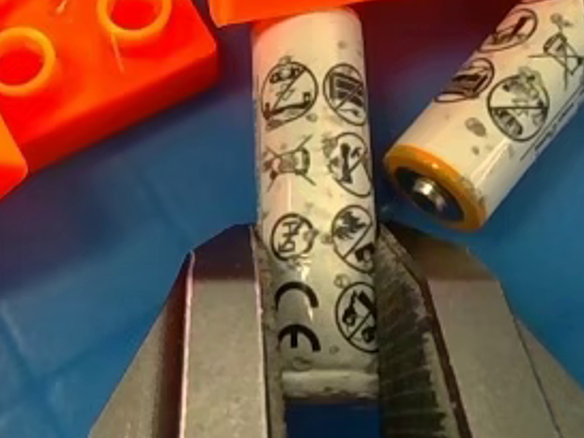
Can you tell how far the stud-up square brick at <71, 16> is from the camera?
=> Close to 11.0 cm.
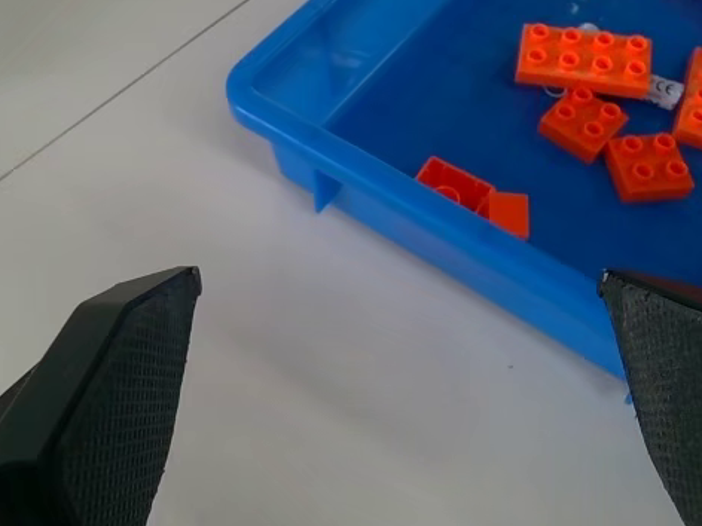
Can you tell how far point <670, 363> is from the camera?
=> Close to 8.1 cm.
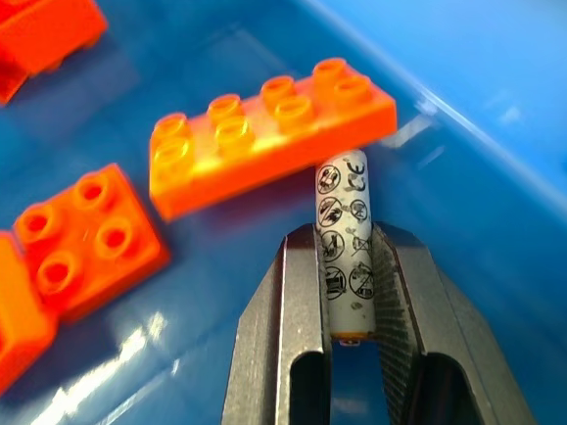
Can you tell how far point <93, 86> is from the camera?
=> Close to 13.9 cm.
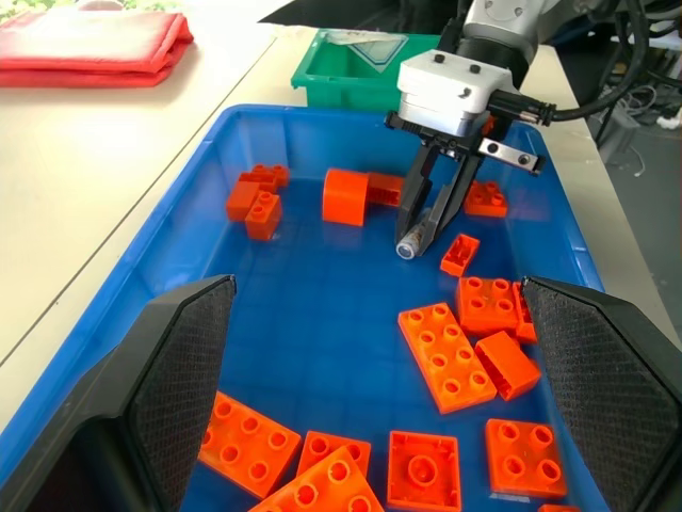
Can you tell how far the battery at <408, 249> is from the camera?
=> Close to 26.8 cm.
